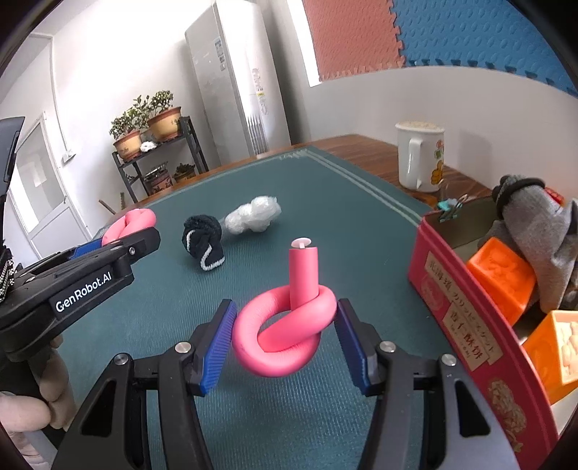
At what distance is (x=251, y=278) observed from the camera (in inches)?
8.98

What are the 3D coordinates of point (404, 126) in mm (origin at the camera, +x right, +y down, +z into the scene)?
(182, -181, 264)

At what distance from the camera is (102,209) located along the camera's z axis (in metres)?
1.58

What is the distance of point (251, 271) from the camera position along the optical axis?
0.24m

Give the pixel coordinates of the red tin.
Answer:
(470, 318)

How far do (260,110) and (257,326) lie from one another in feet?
4.30

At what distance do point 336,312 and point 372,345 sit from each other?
37 millimetres

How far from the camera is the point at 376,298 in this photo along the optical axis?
173 mm

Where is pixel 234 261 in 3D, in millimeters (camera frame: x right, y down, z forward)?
(-59, 17, 259)

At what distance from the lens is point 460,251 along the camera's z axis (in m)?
0.18

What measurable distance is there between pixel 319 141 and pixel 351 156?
24.2 cm

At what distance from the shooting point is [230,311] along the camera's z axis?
10.9 centimetres

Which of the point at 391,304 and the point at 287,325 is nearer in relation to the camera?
the point at 287,325

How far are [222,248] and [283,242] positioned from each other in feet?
0.27

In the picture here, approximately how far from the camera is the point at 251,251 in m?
0.27

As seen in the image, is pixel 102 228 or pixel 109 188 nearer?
pixel 102 228

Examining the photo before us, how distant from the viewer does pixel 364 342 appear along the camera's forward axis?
0.252 ft

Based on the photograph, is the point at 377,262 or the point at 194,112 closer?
the point at 377,262
